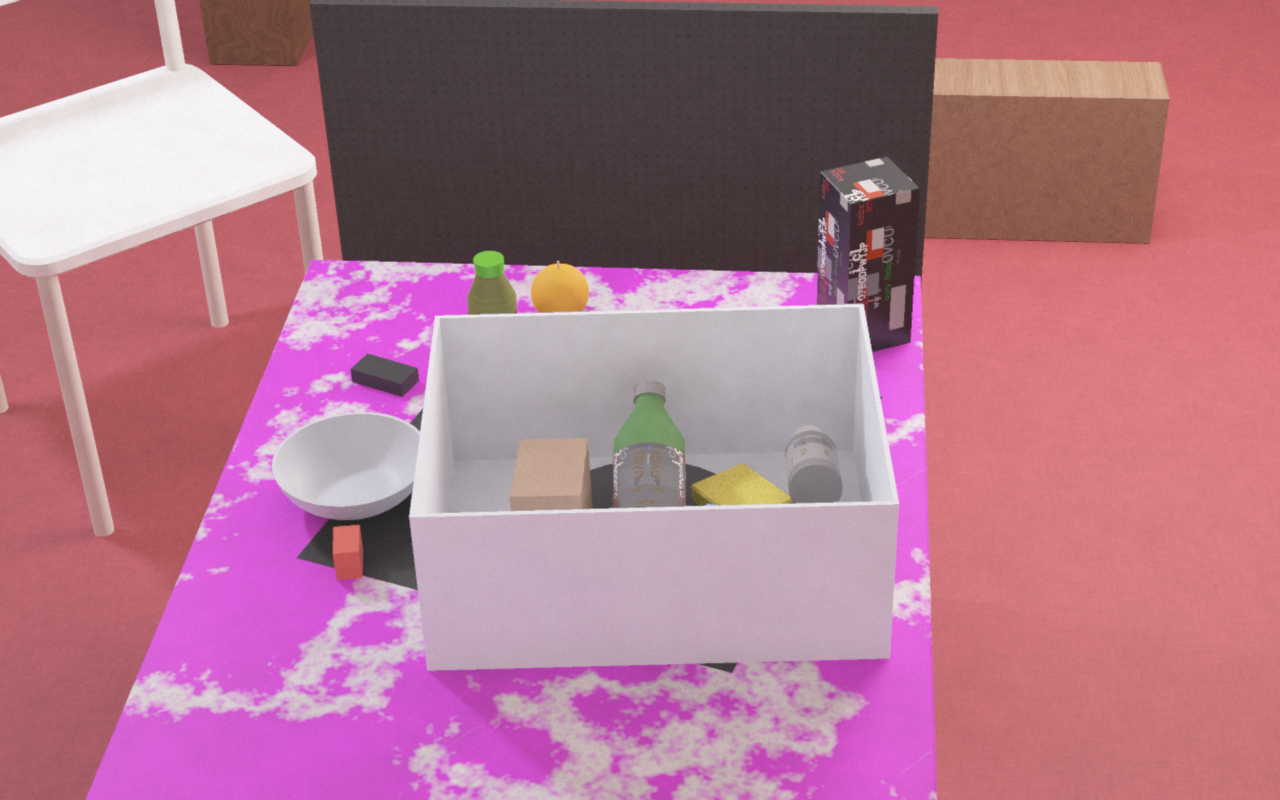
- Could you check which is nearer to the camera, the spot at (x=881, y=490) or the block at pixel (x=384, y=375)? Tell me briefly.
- The spot at (x=881, y=490), it seems.
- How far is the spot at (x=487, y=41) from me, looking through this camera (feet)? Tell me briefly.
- I'd say 7.7 feet.
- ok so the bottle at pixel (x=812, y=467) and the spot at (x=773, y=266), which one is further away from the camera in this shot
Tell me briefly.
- The spot at (x=773, y=266) is more distant.
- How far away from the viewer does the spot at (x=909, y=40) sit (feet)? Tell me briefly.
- 7.6 feet, roughly.
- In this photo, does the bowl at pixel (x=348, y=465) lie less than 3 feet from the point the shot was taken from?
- no
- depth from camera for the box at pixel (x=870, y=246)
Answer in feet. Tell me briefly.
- It's 6.9 feet away.
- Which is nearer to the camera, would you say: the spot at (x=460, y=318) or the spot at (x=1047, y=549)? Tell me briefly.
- The spot at (x=460, y=318).
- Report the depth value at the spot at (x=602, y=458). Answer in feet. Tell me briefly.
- Its depth is about 6.7 feet.
